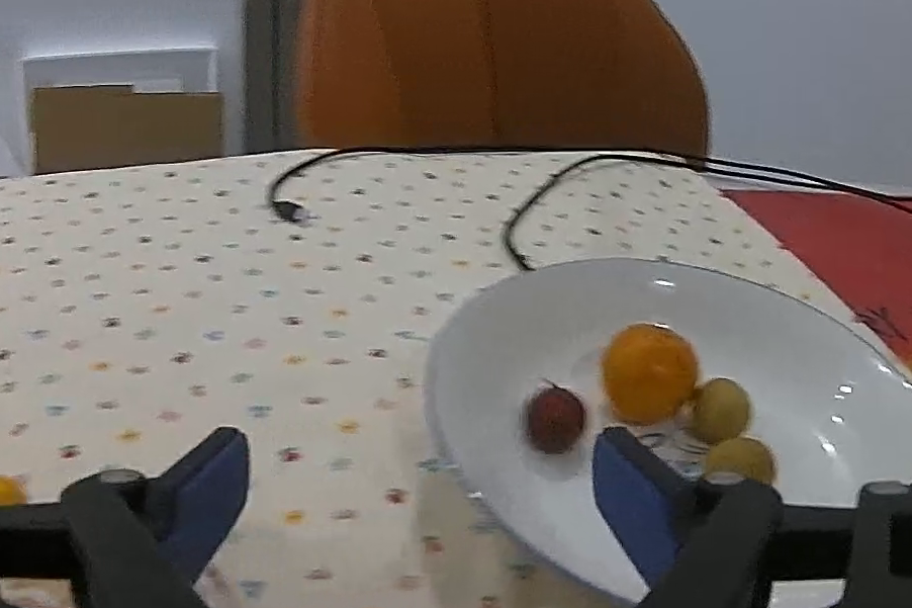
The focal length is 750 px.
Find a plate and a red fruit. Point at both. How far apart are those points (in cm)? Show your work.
Plate: pixel (858, 387), depth: about 28.8 cm
Red fruit: pixel (555, 418), depth: about 27.6 cm
Offset across the image: about 14.1 cm
Depth offset = 28.8 - 27.6 = 1.2 cm
Total distance = sqrt(offset across the image^2 + depth offset^2) = sqrt(14.1^2 + 1.2^2) = 14.2 cm
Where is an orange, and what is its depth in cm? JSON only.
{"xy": [648, 372], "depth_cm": 28.5}
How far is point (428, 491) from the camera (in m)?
0.27
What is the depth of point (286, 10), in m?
1.60
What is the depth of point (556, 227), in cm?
46.1
